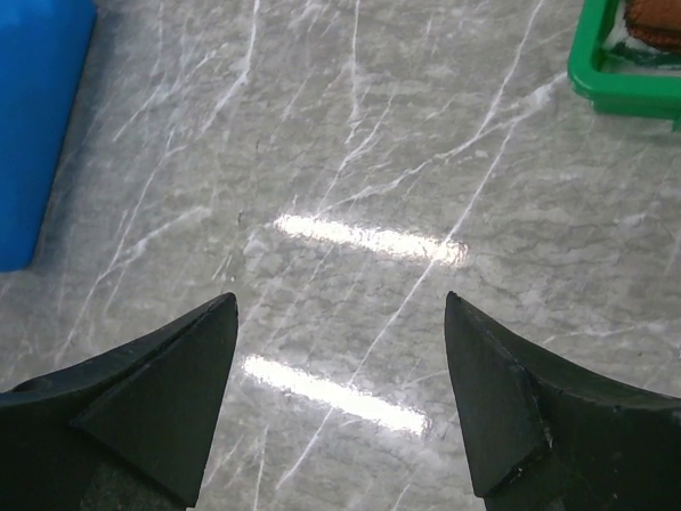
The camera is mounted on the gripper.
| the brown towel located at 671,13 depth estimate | 22.5 centimetres |
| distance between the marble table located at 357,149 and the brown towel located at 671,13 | 21.3 centimetres |
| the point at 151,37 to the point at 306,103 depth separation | 9.9 centimetres |
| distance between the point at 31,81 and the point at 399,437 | 50.4 centimetres |
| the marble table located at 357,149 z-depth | 36.0 centimetres |
